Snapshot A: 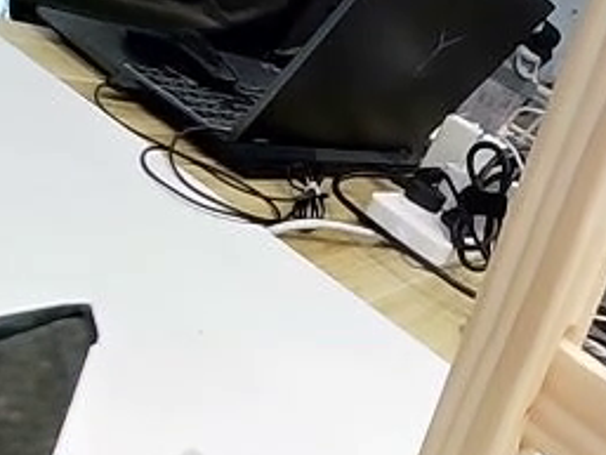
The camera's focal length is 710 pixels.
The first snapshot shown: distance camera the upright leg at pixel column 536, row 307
It's roughly 147 millimetres from the lens.
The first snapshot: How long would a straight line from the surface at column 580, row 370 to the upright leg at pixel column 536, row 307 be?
Looks like 18 millimetres.
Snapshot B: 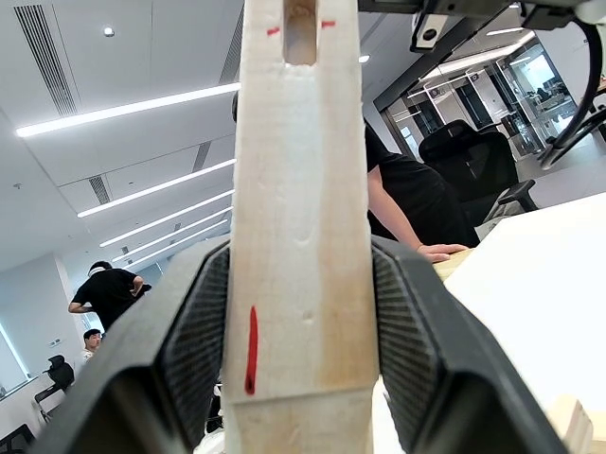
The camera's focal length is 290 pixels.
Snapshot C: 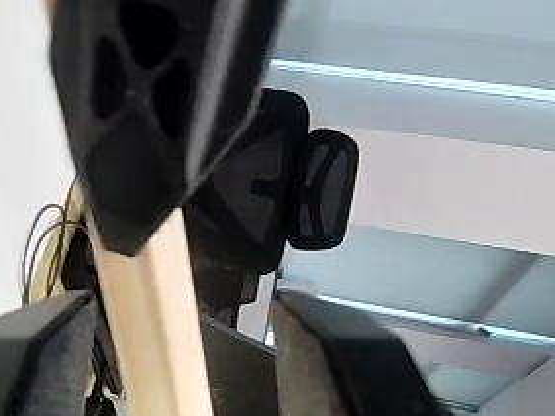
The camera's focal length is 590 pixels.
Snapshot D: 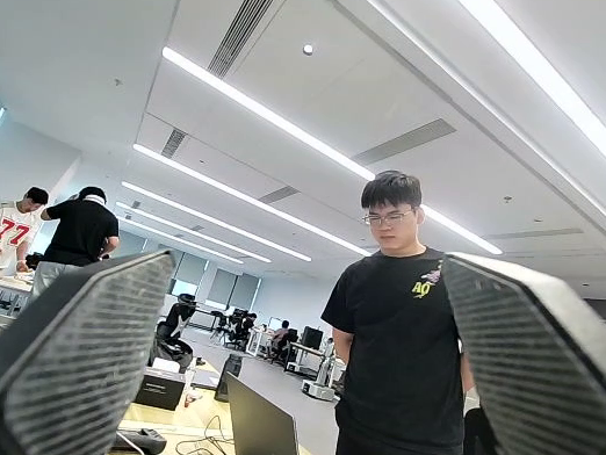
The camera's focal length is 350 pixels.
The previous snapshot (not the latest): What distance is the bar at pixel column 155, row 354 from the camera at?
112 millimetres from the camera.
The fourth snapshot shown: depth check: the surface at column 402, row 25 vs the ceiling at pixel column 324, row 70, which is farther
The ceiling at pixel column 324, row 70 lies farther out.
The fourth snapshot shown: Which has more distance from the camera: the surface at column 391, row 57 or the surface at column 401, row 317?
The surface at column 391, row 57 is deeper.
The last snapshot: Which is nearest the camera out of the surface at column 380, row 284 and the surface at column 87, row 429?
The surface at column 87, row 429, I think.
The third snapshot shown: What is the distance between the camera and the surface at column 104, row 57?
The surface at column 104, row 57 sits about 78 millimetres away.
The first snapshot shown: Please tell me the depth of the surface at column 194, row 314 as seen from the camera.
Roughly 372 millimetres.
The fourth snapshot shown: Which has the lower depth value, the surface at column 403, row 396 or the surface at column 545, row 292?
Looks like the surface at column 545, row 292.
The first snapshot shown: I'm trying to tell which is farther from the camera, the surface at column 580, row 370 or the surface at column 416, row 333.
That's the surface at column 416, row 333.
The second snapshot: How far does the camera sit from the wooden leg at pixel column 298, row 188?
Somewhere near 81 millimetres.
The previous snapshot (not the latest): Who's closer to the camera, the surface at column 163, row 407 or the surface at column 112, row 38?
The surface at column 112, row 38 is closer.
